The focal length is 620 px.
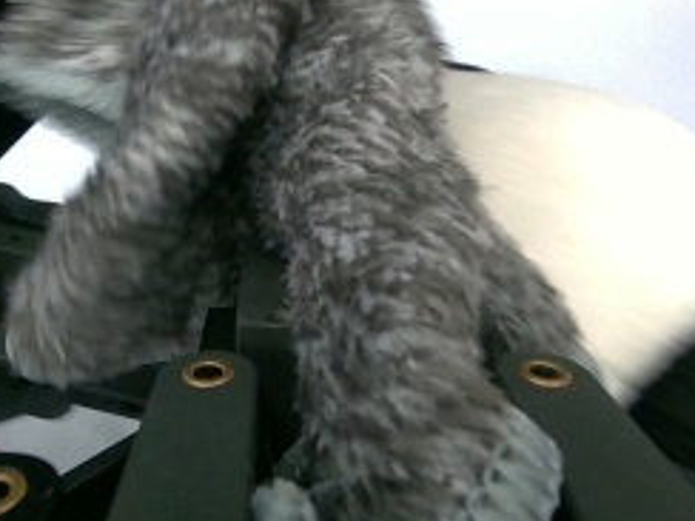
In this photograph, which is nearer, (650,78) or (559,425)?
(559,425)

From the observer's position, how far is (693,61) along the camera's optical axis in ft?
0.835

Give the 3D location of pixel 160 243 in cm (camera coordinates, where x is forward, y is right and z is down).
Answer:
(10.4, -3.2, -0.3)

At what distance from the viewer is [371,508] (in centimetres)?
6.3

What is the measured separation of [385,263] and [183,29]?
48 millimetres

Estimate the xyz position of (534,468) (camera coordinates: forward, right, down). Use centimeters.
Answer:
(6.2, 1.8, 2.0)

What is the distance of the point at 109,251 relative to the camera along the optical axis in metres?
0.097

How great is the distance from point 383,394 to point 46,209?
14.8 centimetres

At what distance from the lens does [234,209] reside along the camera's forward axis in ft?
0.353

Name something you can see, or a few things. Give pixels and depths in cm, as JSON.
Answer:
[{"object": "sock", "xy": [371, 325], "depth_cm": 7.1}]

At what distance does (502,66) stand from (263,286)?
0.743 feet

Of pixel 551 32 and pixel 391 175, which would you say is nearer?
pixel 391 175

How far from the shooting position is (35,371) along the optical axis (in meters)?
0.125

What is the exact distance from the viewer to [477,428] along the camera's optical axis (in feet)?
0.209

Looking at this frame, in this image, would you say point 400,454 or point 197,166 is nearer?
point 400,454

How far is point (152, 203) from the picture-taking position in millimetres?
91

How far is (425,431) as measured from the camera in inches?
2.50
